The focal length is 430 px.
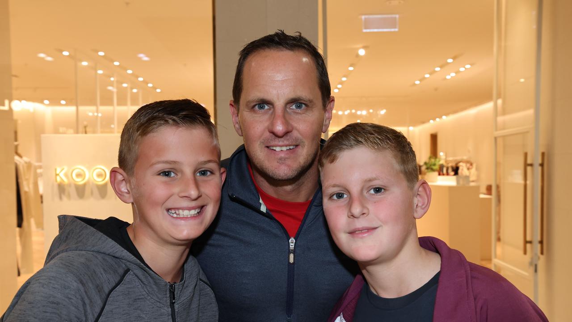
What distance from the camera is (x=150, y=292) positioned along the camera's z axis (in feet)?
4.70

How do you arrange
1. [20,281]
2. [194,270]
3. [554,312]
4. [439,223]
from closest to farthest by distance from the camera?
[194,270] < [554,312] < [20,281] < [439,223]

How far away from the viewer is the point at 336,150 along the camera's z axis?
1.51m

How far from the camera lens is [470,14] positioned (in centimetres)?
572

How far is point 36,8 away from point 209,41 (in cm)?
220

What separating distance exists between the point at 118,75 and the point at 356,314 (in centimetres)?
425

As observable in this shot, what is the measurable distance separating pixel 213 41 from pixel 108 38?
2.00 metres

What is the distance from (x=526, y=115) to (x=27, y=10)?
17.0 ft

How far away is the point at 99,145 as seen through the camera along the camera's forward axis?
15.6ft

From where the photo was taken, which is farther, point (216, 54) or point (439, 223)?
point (439, 223)

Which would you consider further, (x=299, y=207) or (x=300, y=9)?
(x=300, y=9)

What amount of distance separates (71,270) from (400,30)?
5.72m

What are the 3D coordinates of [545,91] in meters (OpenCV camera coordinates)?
(2.49, -0.66, 4.14)

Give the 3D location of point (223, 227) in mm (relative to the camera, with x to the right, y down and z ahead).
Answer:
(-275, 293, 1894)

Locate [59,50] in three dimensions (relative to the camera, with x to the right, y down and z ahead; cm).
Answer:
(-279, -136, 532)

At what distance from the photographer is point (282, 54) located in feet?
6.18

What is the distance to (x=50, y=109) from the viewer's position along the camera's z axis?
5.19m

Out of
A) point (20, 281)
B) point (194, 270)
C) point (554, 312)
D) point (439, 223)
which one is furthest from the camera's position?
point (439, 223)

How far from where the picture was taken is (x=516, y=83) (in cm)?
459

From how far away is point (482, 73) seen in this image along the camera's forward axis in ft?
31.9

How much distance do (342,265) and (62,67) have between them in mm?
5143

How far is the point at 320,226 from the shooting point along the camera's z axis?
6.11ft

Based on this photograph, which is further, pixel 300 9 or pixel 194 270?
pixel 300 9
